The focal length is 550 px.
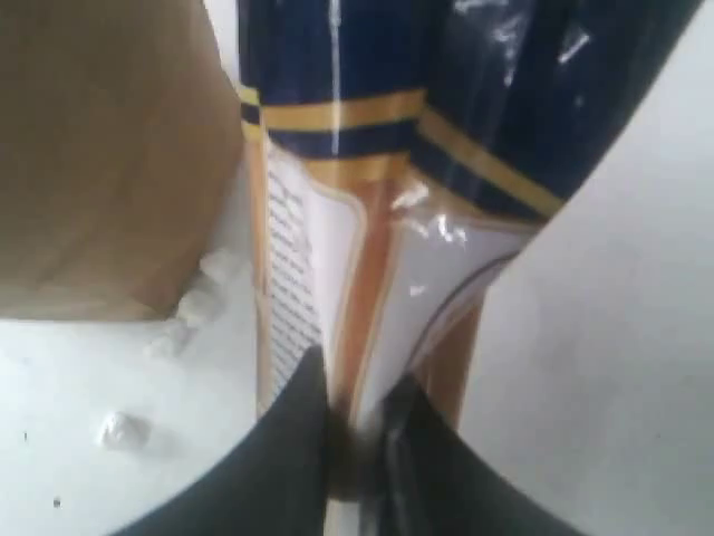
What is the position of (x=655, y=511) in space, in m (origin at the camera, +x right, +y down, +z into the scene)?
(0.185, 0.165, 0.341)

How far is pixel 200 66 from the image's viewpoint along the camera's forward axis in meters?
0.26

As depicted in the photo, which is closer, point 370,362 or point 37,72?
point 370,362

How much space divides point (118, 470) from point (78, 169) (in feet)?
0.71

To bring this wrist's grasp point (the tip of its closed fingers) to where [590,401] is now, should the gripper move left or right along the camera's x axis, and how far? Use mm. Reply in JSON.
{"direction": "right", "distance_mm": 150}

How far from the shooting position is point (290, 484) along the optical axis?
7.0 cm

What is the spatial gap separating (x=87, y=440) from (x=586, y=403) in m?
0.31

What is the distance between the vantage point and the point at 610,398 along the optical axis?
1.157 ft

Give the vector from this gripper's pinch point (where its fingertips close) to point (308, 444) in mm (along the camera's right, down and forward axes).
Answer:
(-6, -3, -40)

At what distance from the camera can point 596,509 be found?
0.34m

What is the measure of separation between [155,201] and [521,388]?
9.70 inches

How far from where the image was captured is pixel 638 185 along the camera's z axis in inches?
14.79

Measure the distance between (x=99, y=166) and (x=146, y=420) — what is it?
193 mm

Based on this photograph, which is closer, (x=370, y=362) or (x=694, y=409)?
(x=370, y=362)

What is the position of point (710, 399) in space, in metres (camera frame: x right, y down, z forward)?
(0.227, 0.099, 0.355)

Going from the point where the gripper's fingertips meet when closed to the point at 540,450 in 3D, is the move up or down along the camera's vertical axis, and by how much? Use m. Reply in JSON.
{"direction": "down", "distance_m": 0.096}

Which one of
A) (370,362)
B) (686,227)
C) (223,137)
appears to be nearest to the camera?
(370,362)

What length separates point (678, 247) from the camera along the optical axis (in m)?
0.37

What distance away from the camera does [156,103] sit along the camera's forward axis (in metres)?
0.23

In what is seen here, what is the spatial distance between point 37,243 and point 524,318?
0.918 feet

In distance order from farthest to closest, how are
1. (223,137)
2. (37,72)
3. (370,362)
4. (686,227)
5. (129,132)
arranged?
(686,227), (223,137), (129,132), (37,72), (370,362)

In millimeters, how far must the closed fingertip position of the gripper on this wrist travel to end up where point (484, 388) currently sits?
252

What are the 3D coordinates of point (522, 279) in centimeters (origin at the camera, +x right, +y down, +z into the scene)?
(11.0, 2.3, 36.3)

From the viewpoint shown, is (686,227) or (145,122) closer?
(145,122)

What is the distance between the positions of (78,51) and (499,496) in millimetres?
168

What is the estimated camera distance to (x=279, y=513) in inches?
2.49

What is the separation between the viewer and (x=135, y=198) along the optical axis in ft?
0.80
